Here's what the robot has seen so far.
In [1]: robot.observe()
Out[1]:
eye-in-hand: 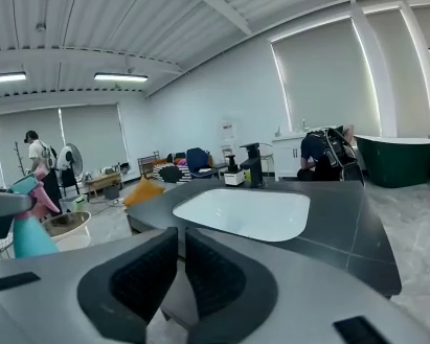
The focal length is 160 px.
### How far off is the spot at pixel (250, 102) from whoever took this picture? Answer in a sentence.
The spot at pixel (250, 102) lies at roughly 3.07 meters from the camera.

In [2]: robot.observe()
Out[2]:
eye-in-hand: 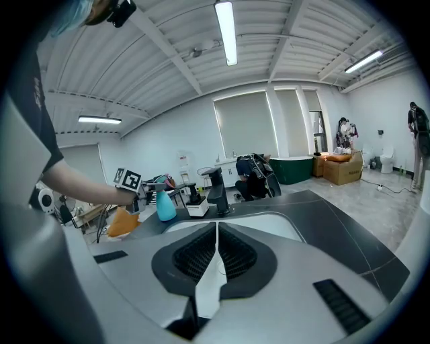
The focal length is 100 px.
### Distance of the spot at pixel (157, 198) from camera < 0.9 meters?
yes

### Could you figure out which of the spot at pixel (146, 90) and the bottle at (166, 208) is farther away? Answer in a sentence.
Of the spot at pixel (146, 90) and the bottle at (166, 208), the more remote from the camera is the spot at pixel (146, 90).

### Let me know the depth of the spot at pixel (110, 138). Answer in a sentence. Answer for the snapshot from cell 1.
The depth of the spot at pixel (110, 138) is 3.90 meters.

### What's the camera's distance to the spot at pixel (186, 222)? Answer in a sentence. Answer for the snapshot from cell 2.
The spot at pixel (186, 222) lies at roughly 0.41 meters from the camera.

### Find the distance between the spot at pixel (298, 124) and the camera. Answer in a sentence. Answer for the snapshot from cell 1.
The distance between the lens and the spot at pixel (298, 124) is 2.79 meters.

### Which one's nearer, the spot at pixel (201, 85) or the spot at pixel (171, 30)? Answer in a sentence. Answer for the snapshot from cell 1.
Between the spot at pixel (201, 85) and the spot at pixel (171, 30), the one closer to the camera is the spot at pixel (171, 30).

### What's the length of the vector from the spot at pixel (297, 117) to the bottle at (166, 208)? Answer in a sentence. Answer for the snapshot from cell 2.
distance from the spot at pixel (297, 117) to the bottle at (166, 208) is roughly 3.74 meters

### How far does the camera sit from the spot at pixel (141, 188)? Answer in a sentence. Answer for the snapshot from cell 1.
The z-distance from the camera to the spot at pixel (141, 188) is 2.00 meters.

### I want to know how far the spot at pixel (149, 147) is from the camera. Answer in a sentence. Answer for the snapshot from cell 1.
Measured from the camera, the spot at pixel (149, 147) is 4.88 meters away.

